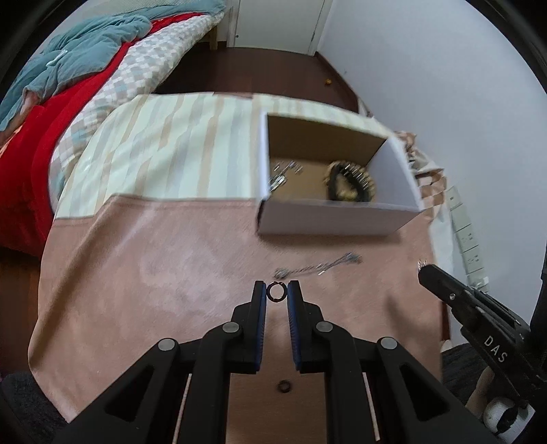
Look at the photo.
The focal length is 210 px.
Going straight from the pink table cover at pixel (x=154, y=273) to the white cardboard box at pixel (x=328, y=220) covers 183mm.
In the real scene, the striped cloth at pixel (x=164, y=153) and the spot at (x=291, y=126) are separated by 162mm, point to point.
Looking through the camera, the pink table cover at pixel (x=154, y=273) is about 183mm away.
